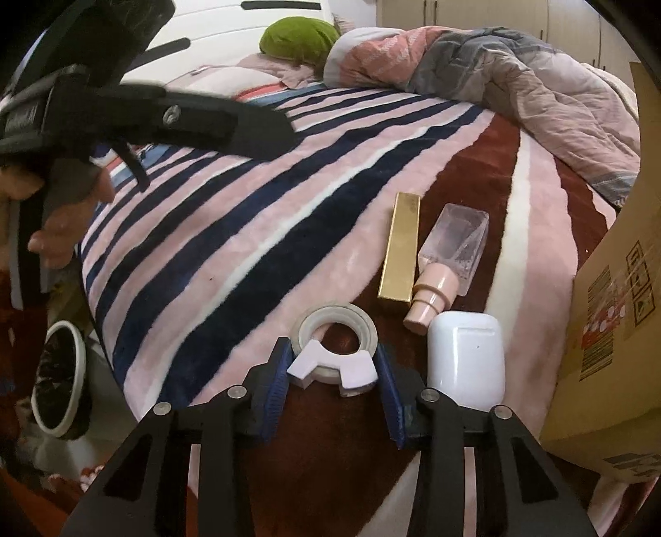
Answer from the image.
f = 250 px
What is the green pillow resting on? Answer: The green pillow is on the bed, near its headboard.
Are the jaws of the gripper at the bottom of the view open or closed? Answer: The gripper's jaws are open.
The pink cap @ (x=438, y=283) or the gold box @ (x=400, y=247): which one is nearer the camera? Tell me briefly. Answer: The pink cap, I think.
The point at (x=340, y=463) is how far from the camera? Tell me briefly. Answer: Its depth is about 0.093m.
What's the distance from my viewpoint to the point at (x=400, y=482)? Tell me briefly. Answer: Around 0.085m.
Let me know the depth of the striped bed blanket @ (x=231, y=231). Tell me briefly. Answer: Approximately 0.188m.
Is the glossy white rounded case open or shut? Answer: Shut
